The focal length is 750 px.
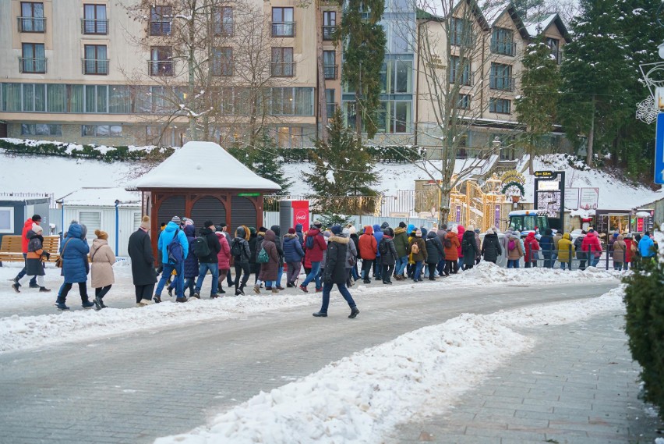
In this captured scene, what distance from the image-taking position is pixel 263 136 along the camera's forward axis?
44.7 m

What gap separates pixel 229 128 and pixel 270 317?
92.0ft

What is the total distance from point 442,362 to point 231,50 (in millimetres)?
36394

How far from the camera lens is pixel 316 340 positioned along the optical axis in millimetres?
11477

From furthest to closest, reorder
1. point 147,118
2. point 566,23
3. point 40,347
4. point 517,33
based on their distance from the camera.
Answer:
point 566,23 > point 517,33 > point 147,118 > point 40,347

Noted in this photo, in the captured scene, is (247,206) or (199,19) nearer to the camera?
(247,206)

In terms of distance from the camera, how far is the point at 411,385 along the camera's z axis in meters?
8.02

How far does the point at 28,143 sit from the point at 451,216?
1224 inches

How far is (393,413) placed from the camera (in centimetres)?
707

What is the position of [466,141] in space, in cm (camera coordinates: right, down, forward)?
(1003, -599, 5622)

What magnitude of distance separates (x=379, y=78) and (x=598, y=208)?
1700 centimetres

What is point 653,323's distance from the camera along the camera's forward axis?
579cm

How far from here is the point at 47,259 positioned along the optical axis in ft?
60.8

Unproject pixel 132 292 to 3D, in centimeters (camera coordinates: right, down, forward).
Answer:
(-476, 167, 1794)

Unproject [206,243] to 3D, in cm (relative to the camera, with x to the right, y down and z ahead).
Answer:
(-271, 45, 1620)

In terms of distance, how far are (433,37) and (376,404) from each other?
46.6 m

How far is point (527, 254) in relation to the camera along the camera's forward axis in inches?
1101

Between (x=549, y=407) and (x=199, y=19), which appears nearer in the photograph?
(x=549, y=407)

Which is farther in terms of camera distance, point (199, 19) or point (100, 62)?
point (100, 62)

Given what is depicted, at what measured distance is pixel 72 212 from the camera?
29188 mm

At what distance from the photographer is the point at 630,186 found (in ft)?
183

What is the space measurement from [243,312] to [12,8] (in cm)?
4752

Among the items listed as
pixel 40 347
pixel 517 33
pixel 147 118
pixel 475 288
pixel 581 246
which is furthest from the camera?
pixel 517 33
